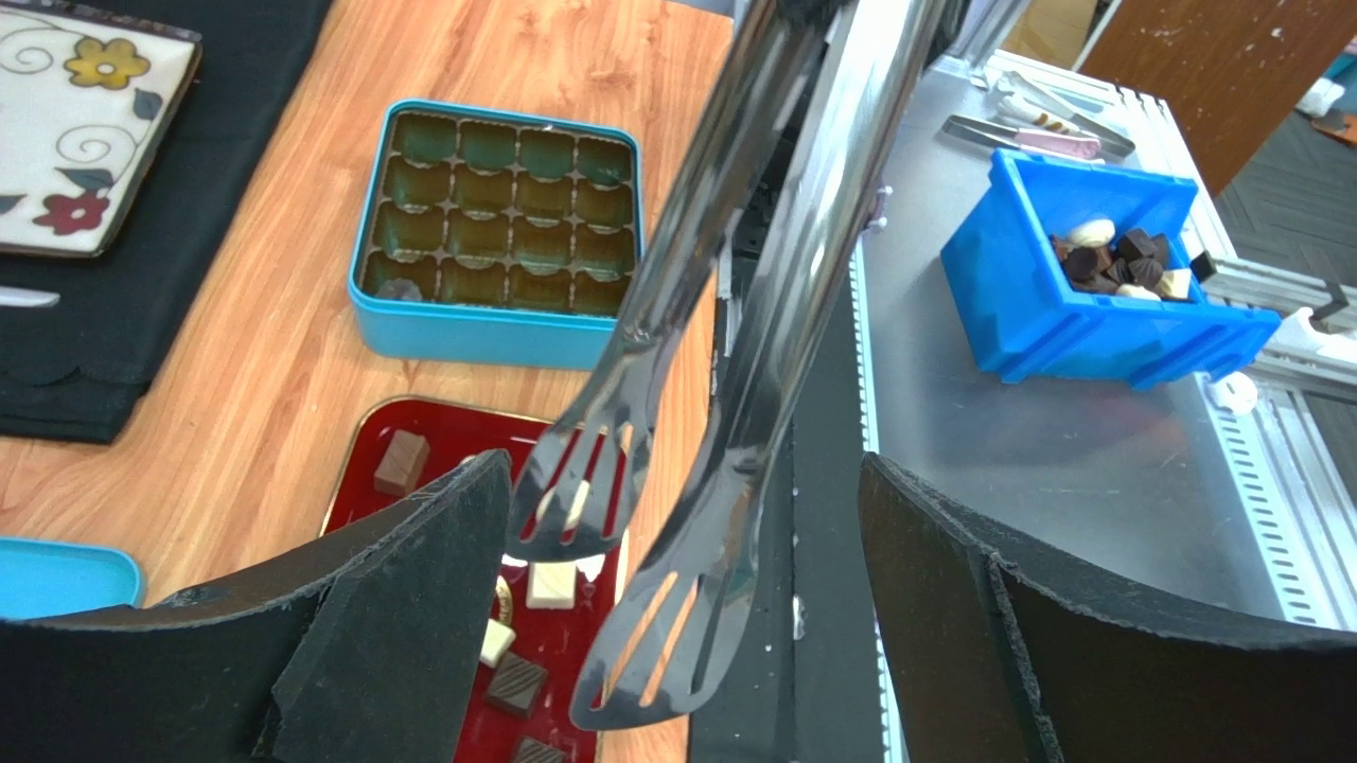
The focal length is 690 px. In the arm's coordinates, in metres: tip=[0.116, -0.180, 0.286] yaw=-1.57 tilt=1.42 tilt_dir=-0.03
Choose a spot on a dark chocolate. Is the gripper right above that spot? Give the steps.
Dark chocolate: at (521, 676)
Going straight down, the gripper lands at: (684, 475)
Offset right in the picture: about -0.030 m
Offset up in the picture: about -0.005 m
Picture right, in the arm's axes = (cos(yaw), sin(yaw)) = (cos(-1.57), sin(-1.57)) = (0.001, -1.000)
Picture up, in the arm's axes = (-sin(yaw), cos(yaw)) = (1.000, 0.001)
Move = offset right * picture right + offset up * picture up = -0.030 * (0.001, -1.000) + (-0.005) * (1.000, 0.001) = (-0.005, 0.030) m
Target = tip + move = (0.116, -0.180) + (-0.005, 0.030) = (0.111, -0.150) m
Length of the move = sqrt((-0.005)^2 + 0.030^2) = 0.030 m
Lined up (within 0.02 m)? 0.030 >= 0.02, so no
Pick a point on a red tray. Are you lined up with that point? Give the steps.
Red tray: at (463, 430)
Going straight down, the gripper lands at: (684, 475)
Offset right in the picture: about -0.085 m
Offset up in the picture: about 0.138 m
Picture right, in the arm's axes = (cos(yaw), sin(yaw)) = (cos(-1.57), sin(-1.57)) = (0.001, -1.000)
Picture up, in the arm's axes = (-sin(yaw), cos(yaw)) = (1.000, 0.001)
Move = offset right * picture right + offset up * picture up = -0.085 * (0.001, -1.000) + 0.138 * (1.000, 0.001) = (0.138, 0.085) m
Target = tip + move = (0.116, -0.180) + (0.138, 0.085) = (0.254, -0.095) m
Length of the move = sqrt(0.138^2 + 0.085^2) = 0.162 m
Lined up (within 0.02 m)? 0.162 >= 0.02, so no
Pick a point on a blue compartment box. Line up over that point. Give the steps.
Blue compartment box: at (496, 247)
Going straight down, the gripper lands at: (684, 475)
Offset right in the picture: about -0.083 m
Offset up in the picture: about 0.262 m
Picture right, in the arm's axes = (cos(yaw), sin(yaw)) = (cos(-1.57), sin(-1.57)) = (0.001, -1.000)
Picture up, in the arm's axes = (-sin(yaw), cos(yaw)) = (1.000, 0.001)
Move = offset right * picture right + offset up * picture up = -0.083 * (0.001, -1.000) + 0.262 * (1.000, 0.001) = (0.262, 0.083) m
Target = tip + move = (0.116, -0.180) + (0.262, 0.083) = (0.378, -0.097) m
Length of the move = sqrt(0.262^2 + 0.083^2) = 0.275 m
Lined up before the move (within 0.02 m)? 0.275 >= 0.02, so no
